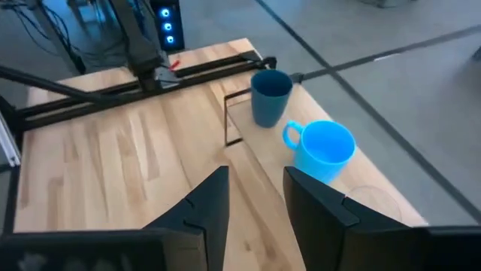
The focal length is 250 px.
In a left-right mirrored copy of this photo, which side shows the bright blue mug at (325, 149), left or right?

left

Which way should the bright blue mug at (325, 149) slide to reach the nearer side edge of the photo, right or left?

right

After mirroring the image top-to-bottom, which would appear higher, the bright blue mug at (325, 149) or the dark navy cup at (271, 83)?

the bright blue mug

